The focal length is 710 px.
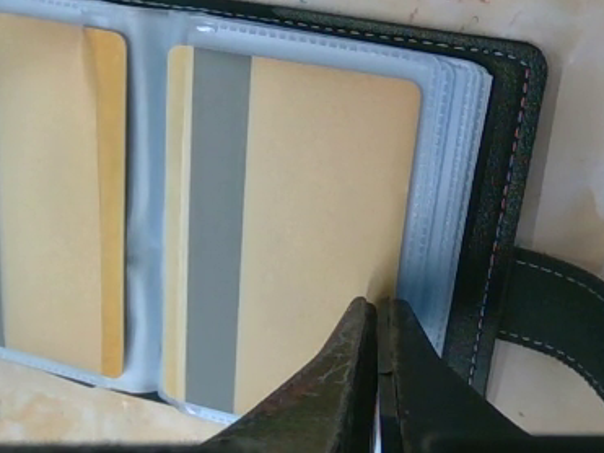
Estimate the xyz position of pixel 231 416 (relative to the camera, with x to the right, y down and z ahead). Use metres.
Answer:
(-0.016, 0.046, 0.175)

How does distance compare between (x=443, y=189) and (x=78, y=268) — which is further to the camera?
(x=78, y=268)

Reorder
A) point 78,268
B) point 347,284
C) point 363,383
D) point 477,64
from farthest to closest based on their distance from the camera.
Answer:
point 78,268, point 347,284, point 477,64, point 363,383

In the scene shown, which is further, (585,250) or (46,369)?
(46,369)

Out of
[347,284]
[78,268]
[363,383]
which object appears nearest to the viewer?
[363,383]

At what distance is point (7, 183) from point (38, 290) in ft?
0.091

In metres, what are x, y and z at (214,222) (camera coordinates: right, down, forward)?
(-0.019, -0.001, 0.159)

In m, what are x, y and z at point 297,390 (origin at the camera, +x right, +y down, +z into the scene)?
(0.000, 0.022, 0.096)

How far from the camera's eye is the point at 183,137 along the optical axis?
0.156m

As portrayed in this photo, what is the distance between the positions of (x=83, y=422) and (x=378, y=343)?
4.89 inches

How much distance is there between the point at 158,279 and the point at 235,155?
0.124 ft

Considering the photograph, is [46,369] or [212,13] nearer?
[212,13]

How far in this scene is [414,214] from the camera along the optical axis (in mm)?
142

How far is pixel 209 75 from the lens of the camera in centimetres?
14.9

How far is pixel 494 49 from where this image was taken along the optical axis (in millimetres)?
131

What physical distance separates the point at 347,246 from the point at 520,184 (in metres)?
0.038

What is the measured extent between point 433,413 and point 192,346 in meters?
0.098

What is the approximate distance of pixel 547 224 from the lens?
5.53 inches

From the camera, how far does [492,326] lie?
14.7cm

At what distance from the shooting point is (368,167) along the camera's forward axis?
0.143 m

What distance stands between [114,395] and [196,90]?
0.097m

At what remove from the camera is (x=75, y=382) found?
0.689ft

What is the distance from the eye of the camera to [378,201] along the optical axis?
5.68 inches
